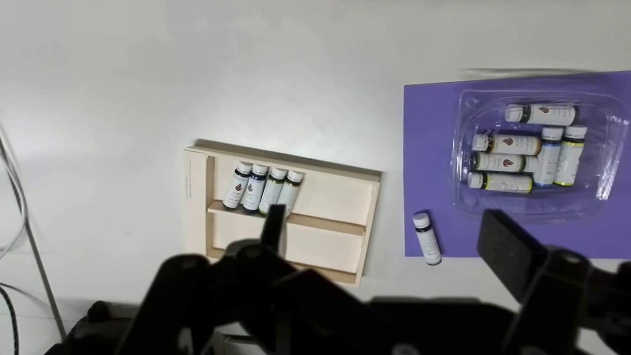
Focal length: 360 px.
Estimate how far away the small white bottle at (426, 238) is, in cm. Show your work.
True span: about 8.2 cm
Edge pixels: (419, 213), (435, 264)
Span in pixels = sqrt((435 - 419)^2 + (264 - 213)^2) = 53 px
Depth = focal length * true span / span in pixels = 360 * 8.2 / 53 = 55.7 cm
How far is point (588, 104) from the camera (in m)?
0.453
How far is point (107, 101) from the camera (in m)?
0.543
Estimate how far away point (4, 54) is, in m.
0.540
